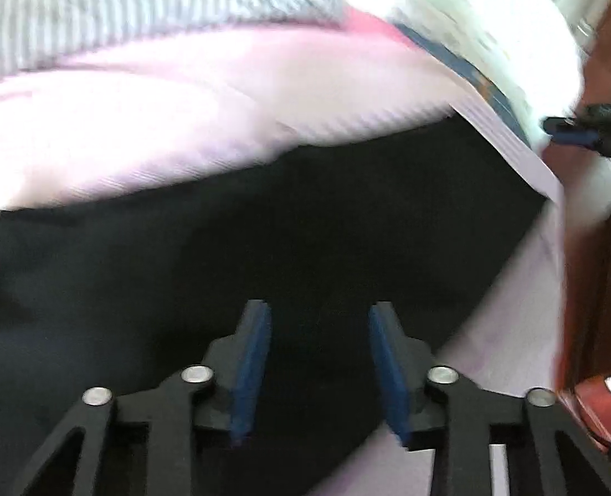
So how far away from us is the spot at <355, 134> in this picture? 13.5 in.
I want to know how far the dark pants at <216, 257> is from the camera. 8.6 in.
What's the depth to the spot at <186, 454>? 2.1 in.
